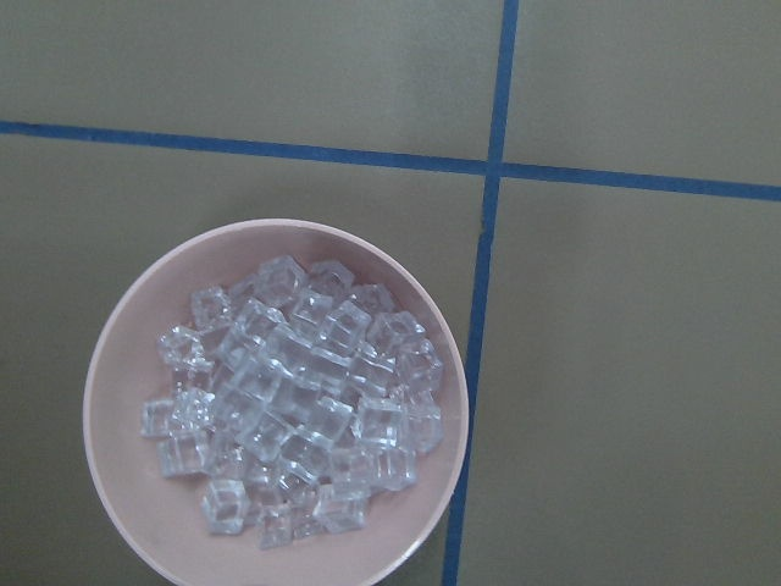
[request] Give me the depth of the ice at pixel (226, 503).
[reply] 13.2 inches
[request] How wide does the hand have to open to take the ice at pixel (226, 503)?
[reply] 1.1 inches
